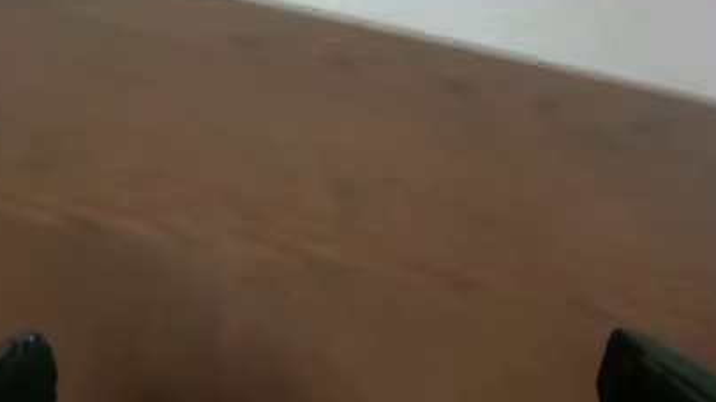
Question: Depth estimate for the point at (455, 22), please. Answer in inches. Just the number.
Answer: 24.4

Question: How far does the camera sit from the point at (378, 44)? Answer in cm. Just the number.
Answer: 57.0

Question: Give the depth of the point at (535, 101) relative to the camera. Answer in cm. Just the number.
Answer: 56.8

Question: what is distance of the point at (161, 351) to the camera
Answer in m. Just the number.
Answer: 0.268

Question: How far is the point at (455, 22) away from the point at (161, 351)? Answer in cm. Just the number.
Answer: 48.2

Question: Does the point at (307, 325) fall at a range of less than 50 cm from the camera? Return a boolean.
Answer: true

